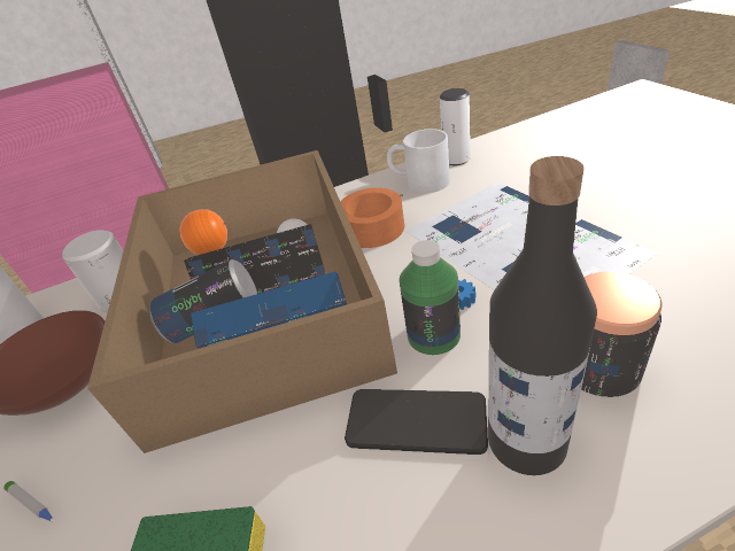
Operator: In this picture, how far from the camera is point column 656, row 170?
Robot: Around 803 mm.
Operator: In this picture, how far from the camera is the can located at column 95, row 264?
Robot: Around 678 mm.
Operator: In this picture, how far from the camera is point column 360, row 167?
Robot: Around 2440 mm.
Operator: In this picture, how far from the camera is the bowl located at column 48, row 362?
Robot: Around 661 mm.
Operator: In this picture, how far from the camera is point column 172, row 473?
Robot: Around 506 mm.
